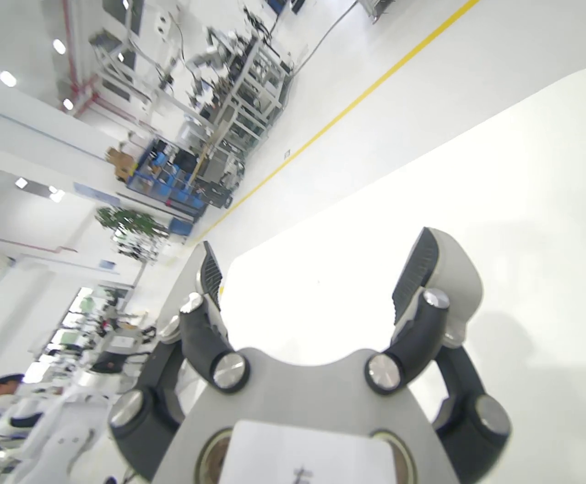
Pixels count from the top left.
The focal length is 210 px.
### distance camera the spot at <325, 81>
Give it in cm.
Approximately 272.3 cm

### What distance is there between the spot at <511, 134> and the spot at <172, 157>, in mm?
Approximately 4813 mm

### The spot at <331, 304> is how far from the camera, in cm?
Approximately 38.4 cm

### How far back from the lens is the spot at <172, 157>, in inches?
Approximately 154.1 in

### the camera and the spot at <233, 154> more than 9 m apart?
Nope

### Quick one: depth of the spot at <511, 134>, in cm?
Approximately 27.6 cm

